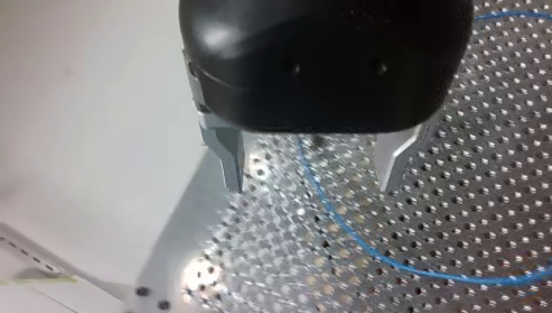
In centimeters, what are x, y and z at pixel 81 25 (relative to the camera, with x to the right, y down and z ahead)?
(-27.3, -19.6, 54.4)

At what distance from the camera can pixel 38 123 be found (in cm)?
51.5

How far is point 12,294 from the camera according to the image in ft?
1.50

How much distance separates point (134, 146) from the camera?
48.5cm

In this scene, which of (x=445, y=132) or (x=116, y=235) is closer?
(x=445, y=132)

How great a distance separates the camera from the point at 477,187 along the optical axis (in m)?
0.41

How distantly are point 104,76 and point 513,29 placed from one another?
49.9 cm

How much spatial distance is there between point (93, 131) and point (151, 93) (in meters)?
0.09

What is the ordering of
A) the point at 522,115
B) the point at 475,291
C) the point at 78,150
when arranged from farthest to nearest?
the point at 78,150 → the point at 522,115 → the point at 475,291

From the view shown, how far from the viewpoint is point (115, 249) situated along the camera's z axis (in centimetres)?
45.4

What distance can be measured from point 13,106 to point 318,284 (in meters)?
0.46

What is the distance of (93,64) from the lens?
524 mm

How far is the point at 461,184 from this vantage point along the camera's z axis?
0.41 m

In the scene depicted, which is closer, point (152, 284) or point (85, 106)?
point (152, 284)

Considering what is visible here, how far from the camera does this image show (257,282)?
420 millimetres

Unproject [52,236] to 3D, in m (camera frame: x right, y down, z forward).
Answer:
(-0.270, 0.080, 0.471)

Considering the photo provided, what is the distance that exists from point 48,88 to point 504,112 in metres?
0.56
